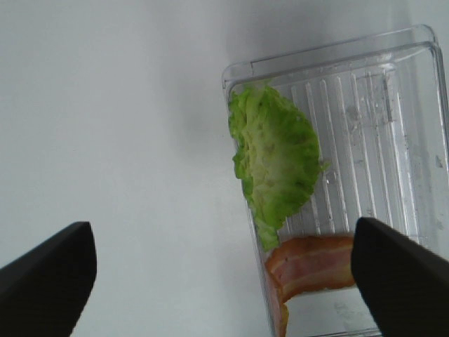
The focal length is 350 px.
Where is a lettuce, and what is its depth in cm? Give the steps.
Pixel: (278, 168)
Edges: (265, 86), (286, 217)
Span in the image = √((286 − 265)² + (217 − 86)²) = 133 px
Physical span ≈ 10.2 cm
Depth = focal length × physical span ÷ span in the image = 350 × 10.2 ÷ 133 = 26.8 cm
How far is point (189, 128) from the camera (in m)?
0.274
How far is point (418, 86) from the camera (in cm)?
25.8
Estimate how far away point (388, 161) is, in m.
0.267
